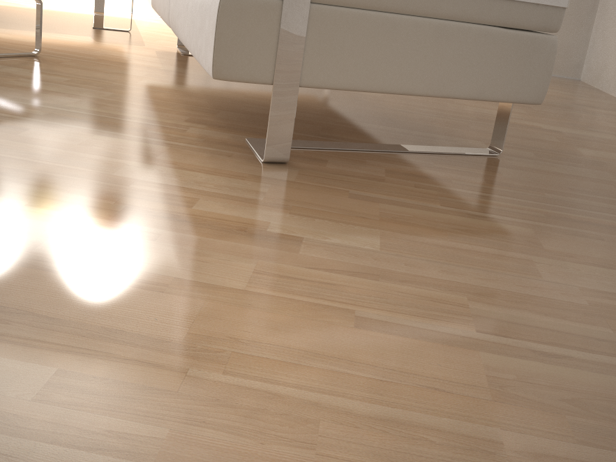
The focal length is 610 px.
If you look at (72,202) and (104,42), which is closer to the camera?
(72,202)

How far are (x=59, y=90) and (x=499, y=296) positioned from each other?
143cm

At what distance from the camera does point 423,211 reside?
49.5 inches

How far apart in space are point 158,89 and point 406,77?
0.93 metres

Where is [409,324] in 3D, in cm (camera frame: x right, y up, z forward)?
(14, -12, 85)

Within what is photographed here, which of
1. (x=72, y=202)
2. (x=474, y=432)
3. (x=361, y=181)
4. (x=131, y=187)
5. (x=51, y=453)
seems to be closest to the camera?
(x=51, y=453)

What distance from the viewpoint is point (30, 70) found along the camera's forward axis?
2.00 metres

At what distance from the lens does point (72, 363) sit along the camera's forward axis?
2.25ft

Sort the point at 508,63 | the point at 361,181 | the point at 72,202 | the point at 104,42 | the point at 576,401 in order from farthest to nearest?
the point at 104,42 > the point at 508,63 > the point at 361,181 > the point at 72,202 > the point at 576,401

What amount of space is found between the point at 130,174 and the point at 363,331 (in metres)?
0.63

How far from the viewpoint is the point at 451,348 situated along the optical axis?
0.81 meters

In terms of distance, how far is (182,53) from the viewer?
2760 millimetres

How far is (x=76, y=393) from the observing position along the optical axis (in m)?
0.64

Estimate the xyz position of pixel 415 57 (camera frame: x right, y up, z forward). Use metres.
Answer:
(0.26, 0.41, 1.41)

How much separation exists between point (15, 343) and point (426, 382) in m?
0.46

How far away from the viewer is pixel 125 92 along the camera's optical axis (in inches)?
74.3

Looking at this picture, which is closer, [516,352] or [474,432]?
[474,432]

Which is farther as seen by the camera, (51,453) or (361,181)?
(361,181)

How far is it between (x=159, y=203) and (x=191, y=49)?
594 millimetres

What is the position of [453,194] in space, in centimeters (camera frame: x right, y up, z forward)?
(33, 8, 139)

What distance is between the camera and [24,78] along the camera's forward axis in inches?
73.9

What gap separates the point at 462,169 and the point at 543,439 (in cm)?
99

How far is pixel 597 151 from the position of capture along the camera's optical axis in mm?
2010
